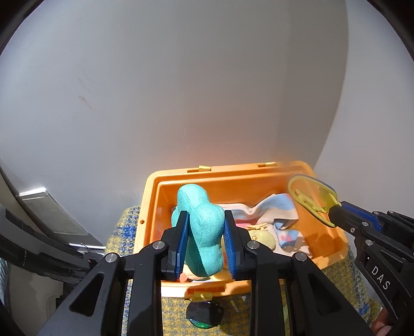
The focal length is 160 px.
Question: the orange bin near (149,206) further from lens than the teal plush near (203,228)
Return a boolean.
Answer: True

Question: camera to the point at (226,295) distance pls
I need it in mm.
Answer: Approx. 130 millimeters.

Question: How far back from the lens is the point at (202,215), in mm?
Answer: Approx. 102 millimeters.

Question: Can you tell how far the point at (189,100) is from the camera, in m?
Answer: Approx. 0.249 meters.

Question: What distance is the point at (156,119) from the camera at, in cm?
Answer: Approx. 26.9 centimeters.

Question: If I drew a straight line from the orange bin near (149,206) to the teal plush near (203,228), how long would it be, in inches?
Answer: Approx. 5.8 inches.

